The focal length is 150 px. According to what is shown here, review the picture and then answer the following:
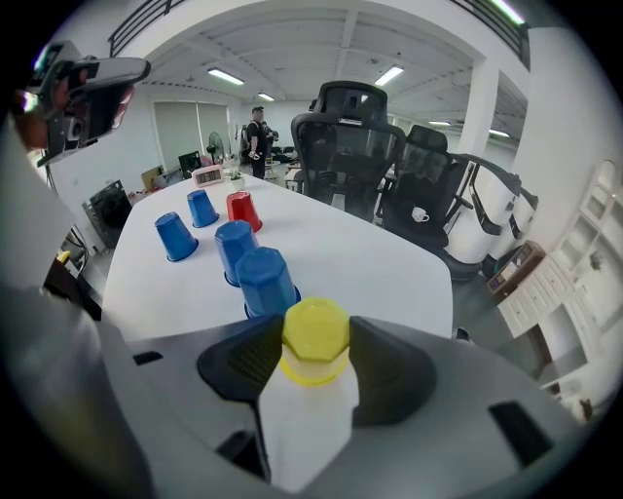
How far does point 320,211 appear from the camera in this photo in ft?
1.23

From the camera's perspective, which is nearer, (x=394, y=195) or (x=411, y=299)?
(x=411, y=299)

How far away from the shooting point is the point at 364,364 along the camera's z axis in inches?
2.83

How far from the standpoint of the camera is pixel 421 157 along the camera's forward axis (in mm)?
973

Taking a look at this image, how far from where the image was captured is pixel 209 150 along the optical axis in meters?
2.72

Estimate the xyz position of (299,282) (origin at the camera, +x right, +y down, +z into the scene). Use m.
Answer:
(-0.025, 0.055, 0.209)

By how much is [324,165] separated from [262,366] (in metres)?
0.80

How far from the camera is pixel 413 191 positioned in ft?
3.65

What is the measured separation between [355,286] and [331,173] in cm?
68.9

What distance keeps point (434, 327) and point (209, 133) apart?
6.14 meters

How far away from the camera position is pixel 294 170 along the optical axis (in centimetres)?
174.7

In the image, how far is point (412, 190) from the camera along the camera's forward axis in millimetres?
1114

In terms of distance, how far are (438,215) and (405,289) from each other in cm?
133.5

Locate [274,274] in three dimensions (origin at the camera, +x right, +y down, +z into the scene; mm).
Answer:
(-36, 25, 121)

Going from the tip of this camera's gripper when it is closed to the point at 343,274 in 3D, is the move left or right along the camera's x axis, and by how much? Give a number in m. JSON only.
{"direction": "right", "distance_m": 0.049}

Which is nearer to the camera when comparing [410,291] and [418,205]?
[410,291]

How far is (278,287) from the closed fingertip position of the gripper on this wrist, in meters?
0.04

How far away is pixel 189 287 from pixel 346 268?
253 millimetres

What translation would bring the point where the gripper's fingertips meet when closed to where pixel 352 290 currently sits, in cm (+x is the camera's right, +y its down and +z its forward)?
(6.0, 1.4, 9.6)

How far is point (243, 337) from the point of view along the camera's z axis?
0.06 metres

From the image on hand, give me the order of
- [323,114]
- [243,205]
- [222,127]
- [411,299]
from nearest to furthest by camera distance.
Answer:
[411,299], [243,205], [323,114], [222,127]

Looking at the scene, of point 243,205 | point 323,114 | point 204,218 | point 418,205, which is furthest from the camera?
point 418,205

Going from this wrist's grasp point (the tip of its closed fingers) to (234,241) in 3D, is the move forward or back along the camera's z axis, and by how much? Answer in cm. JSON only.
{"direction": "forward", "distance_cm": 5.2}

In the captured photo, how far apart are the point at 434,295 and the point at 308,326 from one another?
0.747 feet

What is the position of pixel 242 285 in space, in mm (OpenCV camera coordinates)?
(-65, 36, 119)

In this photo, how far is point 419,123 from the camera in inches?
156.38

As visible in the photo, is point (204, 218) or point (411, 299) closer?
point (411, 299)
